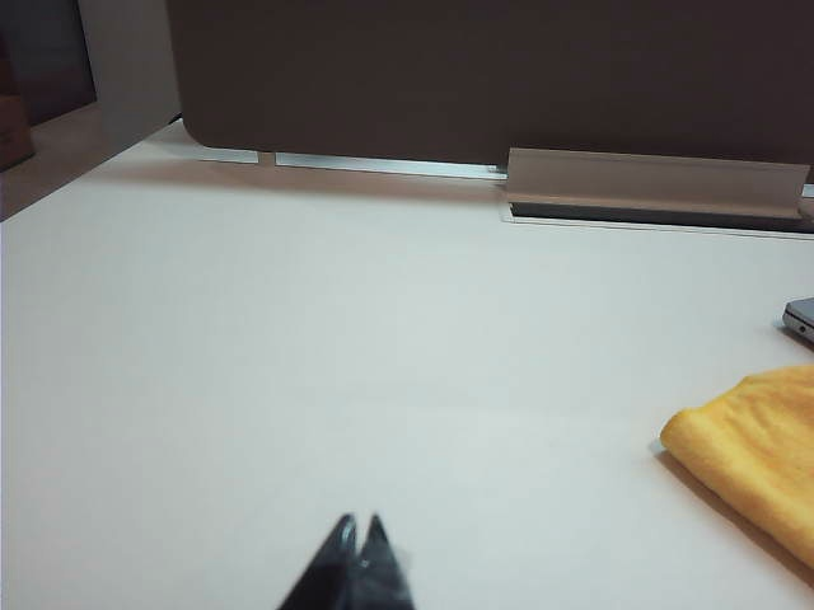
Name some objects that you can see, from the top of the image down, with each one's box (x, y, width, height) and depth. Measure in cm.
- cardboard box: [0, 95, 34, 77]; 269.1 cm
- yellow cloth: [660, 366, 154, 202]; 32.1 cm

